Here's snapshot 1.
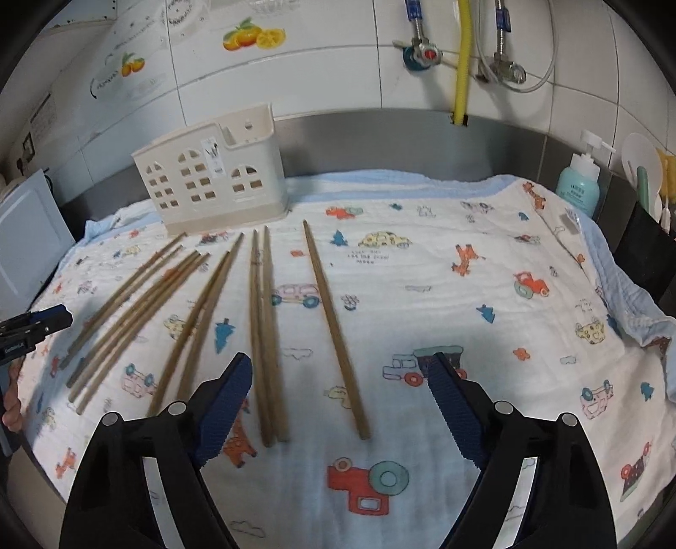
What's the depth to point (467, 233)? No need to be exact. 260 mm
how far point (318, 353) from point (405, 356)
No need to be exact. 61 mm
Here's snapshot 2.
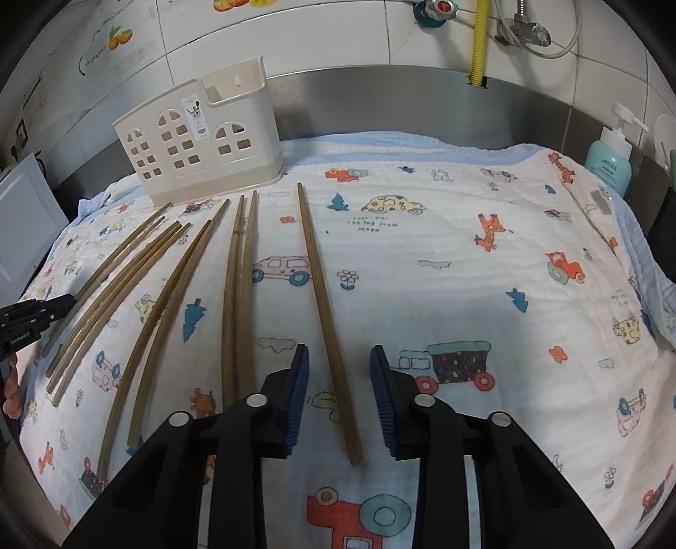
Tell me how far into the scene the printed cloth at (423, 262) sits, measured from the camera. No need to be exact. 166 mm
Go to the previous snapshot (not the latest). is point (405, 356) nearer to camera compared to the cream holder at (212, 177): yes
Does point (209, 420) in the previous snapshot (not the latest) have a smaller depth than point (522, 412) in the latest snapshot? yes
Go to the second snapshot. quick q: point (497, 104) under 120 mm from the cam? no
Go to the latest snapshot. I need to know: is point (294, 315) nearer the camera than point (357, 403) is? no
